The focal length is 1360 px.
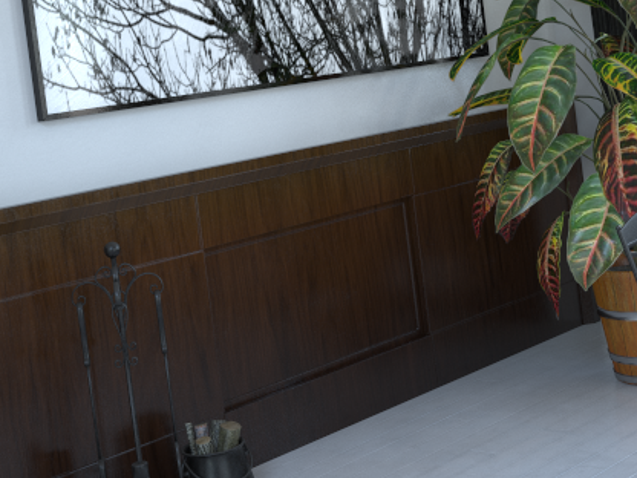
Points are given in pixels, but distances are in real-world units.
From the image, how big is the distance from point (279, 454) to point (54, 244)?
139cm

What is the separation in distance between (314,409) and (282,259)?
2.12ft

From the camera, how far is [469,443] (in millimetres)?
5494

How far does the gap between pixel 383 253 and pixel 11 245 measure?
1931mm

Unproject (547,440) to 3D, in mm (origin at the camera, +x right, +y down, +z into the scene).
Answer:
(899, 786, 5381)

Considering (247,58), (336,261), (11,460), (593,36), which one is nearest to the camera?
(11,460)

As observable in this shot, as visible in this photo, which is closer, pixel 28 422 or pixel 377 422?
pixel 28 422

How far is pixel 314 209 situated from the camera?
19.1 feet

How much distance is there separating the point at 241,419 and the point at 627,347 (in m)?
1.69

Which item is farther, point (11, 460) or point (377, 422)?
point (377, 422)

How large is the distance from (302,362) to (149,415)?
84cm

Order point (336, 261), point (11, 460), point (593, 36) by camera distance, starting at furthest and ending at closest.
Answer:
point (593, 36), point (336, 261), point (11, 460)

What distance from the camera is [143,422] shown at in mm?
5223

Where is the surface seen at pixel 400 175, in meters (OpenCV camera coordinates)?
(0.37, -0.29, 6.21)

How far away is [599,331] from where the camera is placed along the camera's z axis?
7.03 m

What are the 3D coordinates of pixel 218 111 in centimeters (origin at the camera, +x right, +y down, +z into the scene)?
(-40, -52, 549)

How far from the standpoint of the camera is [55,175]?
497 centimetres

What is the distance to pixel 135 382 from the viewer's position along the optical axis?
17.0 feet

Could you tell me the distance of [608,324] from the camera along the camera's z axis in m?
5.95

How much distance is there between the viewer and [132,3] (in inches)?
203

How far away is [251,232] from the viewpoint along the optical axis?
5.58m

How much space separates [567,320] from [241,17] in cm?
265

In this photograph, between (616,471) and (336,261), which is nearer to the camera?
(616,471)
